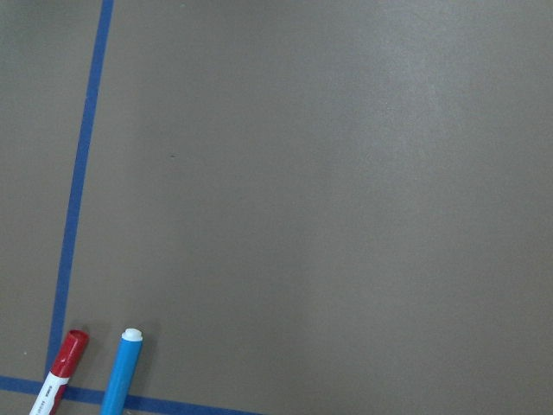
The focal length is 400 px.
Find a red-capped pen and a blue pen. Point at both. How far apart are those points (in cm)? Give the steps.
Red-capped pen: at (75, 341), depth ≈ 29.0 cm
Blue pen: at (131, 339), depth ≈ 28.6 cm
Difference in the image plane ≈ 4.2 cm
Depth difference = 29.0 − 28.6 = 0.4 cm
Distance = √(difference in the image plane² + depth difference²) = √(4.2² + 0.4²) = 4.2 cm
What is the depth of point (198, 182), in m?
0.310
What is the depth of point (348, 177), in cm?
30.1
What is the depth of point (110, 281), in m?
0.306
